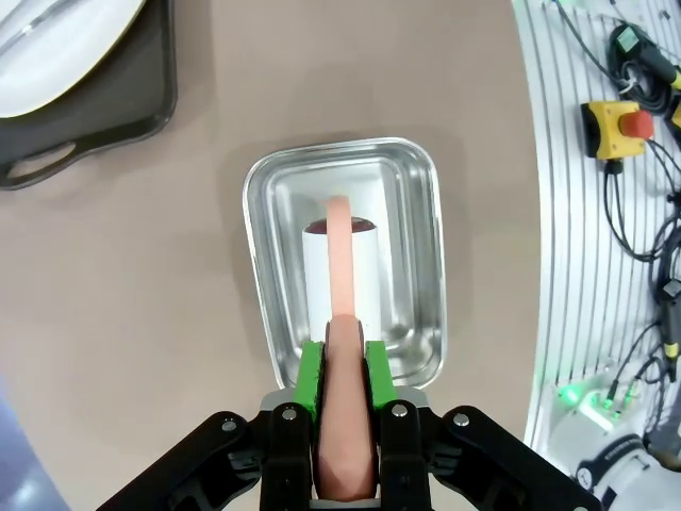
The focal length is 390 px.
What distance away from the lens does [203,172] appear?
283mm

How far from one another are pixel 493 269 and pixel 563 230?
24.4cm

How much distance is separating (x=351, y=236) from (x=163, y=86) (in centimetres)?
20.7

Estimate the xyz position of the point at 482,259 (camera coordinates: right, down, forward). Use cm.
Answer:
(12.4, -0.2, 32.0)

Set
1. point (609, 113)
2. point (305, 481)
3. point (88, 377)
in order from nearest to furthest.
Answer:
1. point (305, 481)
2. point (88, 377)
3. point (609, 113)

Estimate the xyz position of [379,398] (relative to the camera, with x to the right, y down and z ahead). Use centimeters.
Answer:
(1.3, 4.4, 11.9)

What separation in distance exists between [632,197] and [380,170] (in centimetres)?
47.0

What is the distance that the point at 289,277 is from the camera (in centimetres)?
30.2

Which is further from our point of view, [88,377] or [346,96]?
[88,377]

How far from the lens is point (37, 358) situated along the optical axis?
0.302 m

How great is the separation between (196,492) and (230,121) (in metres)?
0.258

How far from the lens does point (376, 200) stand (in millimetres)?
298

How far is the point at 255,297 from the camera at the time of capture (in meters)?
0.309

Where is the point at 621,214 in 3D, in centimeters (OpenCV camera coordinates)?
(43.7, -7.2, 48.4)

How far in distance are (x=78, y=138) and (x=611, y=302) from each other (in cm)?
72.8

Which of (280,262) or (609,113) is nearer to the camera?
(280,262)

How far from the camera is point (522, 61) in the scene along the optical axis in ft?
0.926

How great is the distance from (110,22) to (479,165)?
329mm

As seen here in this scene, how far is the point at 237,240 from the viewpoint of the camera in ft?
0.975

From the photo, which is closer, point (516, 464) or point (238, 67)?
point (516, 464)

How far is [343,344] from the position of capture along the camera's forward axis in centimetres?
15.0

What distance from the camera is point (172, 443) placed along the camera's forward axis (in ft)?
1.100

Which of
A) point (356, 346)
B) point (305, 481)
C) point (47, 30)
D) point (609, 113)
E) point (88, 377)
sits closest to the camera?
point (305, 481)
